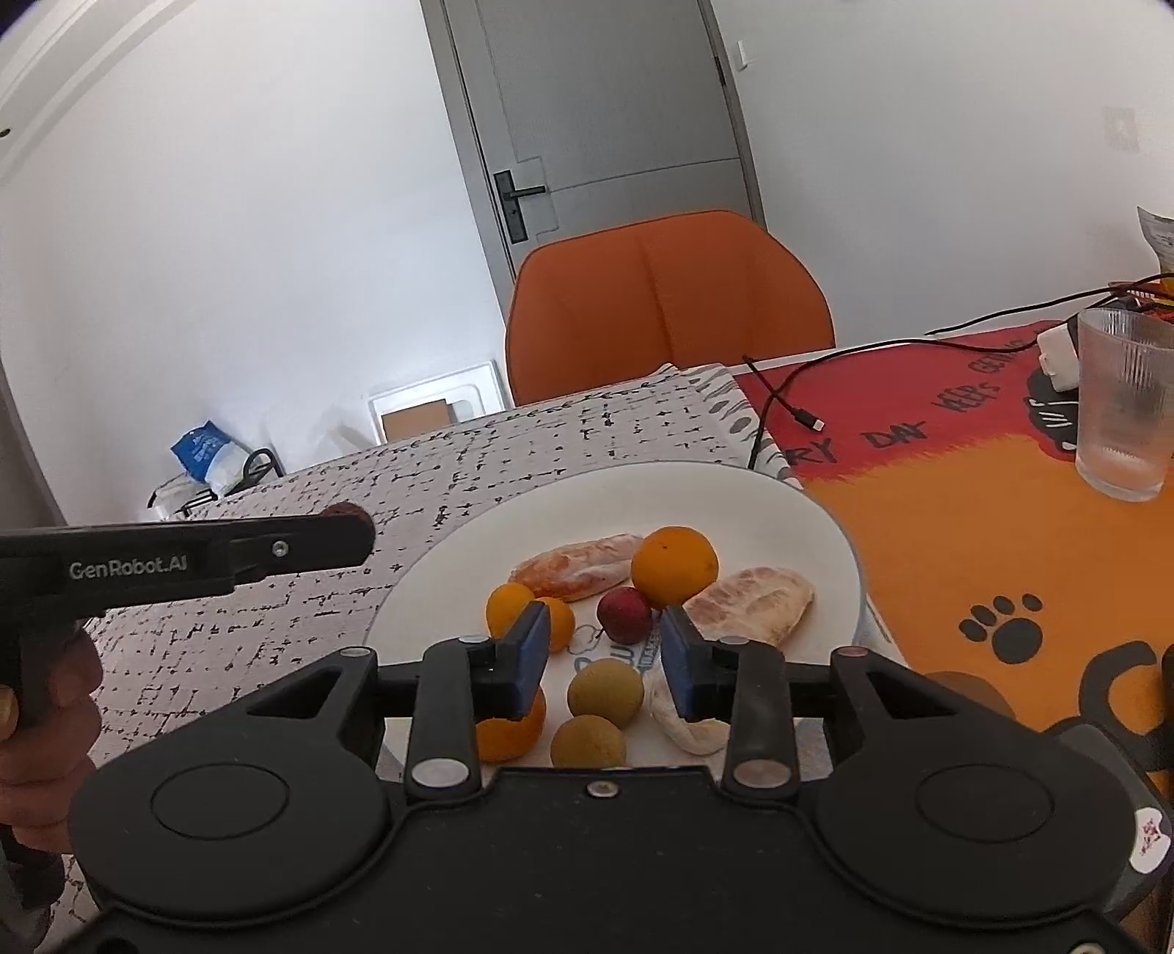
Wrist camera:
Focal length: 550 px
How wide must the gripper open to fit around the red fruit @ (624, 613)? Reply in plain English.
It's about 2.1 centimetres across.
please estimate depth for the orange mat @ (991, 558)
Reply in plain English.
22.1 centimetres.
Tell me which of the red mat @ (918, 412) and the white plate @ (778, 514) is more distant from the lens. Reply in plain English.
My answer is the red mat.
